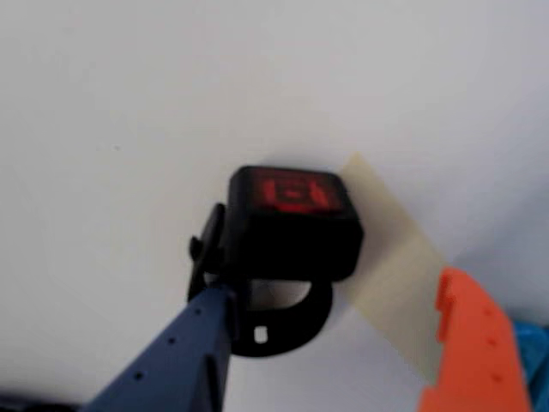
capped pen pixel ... Not in view
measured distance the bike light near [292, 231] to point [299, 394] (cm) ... 8.0
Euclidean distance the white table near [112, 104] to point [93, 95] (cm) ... 0.5
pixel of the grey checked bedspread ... Can't see any grey checked bedspread
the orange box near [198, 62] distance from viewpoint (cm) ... No orange box visible
